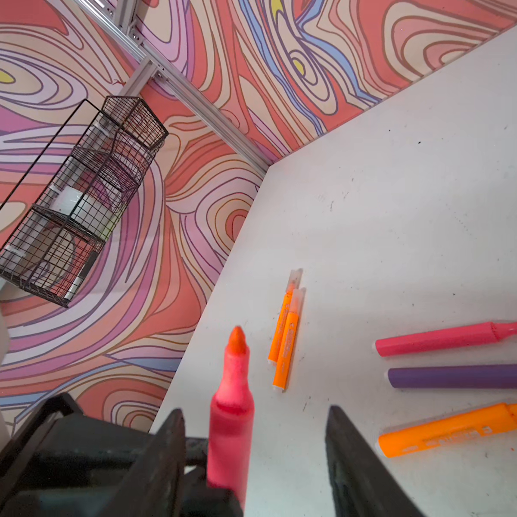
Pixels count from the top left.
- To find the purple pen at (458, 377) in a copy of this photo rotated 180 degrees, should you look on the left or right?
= left
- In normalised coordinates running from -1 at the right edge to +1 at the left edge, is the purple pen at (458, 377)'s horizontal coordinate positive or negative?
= negative
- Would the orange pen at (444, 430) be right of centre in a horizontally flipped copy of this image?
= no
